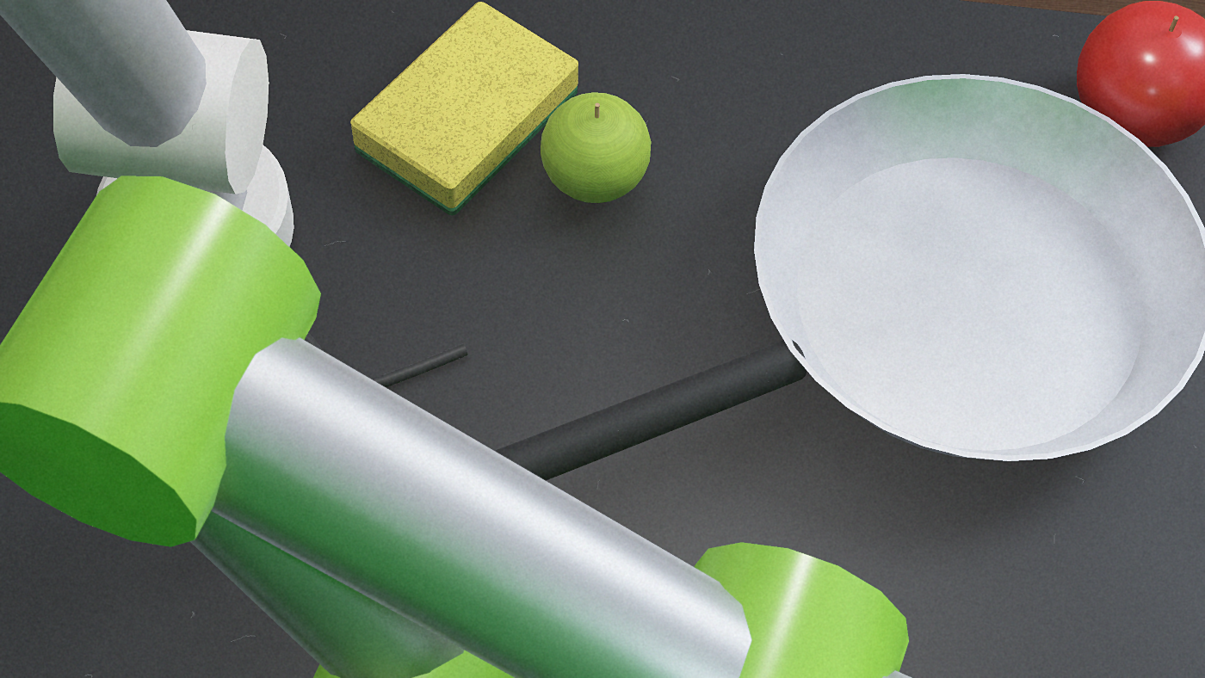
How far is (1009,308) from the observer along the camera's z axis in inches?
39.20

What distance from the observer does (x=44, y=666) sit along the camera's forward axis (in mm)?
883

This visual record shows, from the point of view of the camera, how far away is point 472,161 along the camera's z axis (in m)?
1.007

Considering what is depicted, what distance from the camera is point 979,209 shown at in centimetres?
102.9

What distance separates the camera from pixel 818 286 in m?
1.000

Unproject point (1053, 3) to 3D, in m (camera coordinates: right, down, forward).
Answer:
(0.557, -0.416, 2.292)

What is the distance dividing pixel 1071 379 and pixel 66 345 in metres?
0.593

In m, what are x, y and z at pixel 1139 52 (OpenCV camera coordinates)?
(0.290, -0.155, 1.003)

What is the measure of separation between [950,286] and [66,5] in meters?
0.497

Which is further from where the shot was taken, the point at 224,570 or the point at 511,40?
the point at 511,40

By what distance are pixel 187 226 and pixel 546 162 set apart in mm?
456

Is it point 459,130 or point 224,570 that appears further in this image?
point 459,130

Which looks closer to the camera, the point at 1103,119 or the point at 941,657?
the point at 941,657

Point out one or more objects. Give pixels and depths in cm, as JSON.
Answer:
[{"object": "sponge", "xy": [465, 107], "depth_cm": 102.5}]

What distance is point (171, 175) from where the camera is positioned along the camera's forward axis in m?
0.899

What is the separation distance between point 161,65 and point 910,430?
415 millimetres

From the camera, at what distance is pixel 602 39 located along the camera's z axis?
42.89 inches

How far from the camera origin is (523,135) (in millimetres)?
1037
